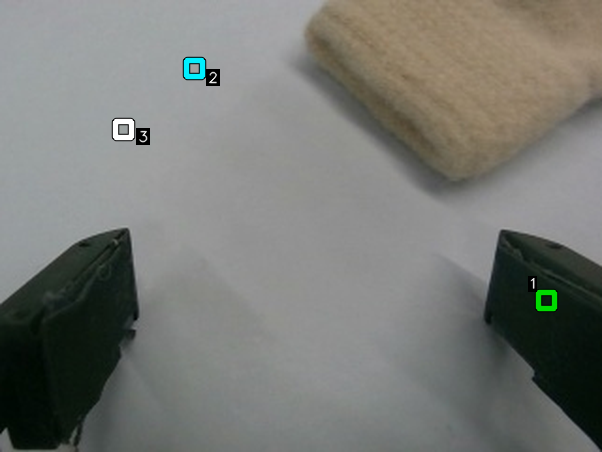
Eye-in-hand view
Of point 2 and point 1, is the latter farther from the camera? No
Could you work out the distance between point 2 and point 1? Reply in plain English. It comes to 12.4 centimeters.
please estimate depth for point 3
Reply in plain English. It's 12.6 centimeters away.
